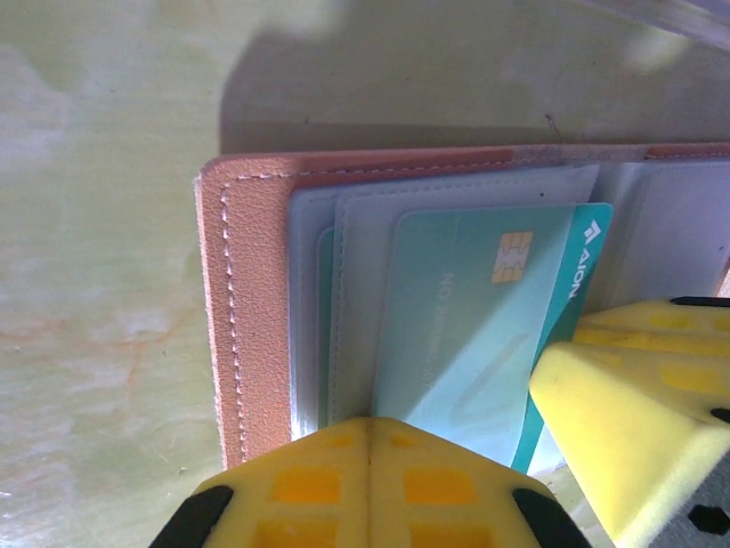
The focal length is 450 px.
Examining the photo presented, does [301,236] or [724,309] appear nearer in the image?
[301,236]

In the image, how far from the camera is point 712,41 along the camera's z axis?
10.6 cm

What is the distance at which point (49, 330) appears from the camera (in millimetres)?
67

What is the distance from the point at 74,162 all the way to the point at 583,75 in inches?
3.75

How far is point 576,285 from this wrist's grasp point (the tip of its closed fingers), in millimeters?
55

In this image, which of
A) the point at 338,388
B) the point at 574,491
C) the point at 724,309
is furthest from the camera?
the point at 574,491

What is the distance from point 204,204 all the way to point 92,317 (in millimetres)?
25

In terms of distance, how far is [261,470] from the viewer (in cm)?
6.9

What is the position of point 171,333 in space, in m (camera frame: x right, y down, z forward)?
(-0.033, 0.010, 0.076)

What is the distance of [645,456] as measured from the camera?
80mm

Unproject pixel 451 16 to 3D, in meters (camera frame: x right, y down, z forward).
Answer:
(0.015, -0.044, 0.075)

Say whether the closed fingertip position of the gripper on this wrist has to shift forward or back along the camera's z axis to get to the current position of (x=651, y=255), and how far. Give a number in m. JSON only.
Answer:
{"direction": "forward", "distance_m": 0.025}

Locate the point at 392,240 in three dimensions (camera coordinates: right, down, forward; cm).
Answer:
(0.5, -0.6, 7.7)

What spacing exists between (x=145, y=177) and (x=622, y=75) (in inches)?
3.91

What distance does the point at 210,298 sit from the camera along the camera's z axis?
7.3cm

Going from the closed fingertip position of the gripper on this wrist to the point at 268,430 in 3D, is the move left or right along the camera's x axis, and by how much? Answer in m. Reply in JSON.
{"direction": "left", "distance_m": 0.020}

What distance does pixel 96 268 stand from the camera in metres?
0.067

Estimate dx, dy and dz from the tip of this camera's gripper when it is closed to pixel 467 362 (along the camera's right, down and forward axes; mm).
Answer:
(21, -11, 2)

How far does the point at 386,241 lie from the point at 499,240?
24mm

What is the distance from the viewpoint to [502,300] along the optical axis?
94 mm

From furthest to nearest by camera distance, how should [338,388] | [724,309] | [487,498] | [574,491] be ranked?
[574,491]
[724,309]
[338,388]
[487,498]

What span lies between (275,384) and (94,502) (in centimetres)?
4.0

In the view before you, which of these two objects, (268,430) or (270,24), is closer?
(270,24)

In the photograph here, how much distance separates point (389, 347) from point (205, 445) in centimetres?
4.2

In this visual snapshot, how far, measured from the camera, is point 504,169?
0.085m

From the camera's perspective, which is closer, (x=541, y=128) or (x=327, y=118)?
(x=327, y=118)

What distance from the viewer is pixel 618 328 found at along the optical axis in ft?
0.358
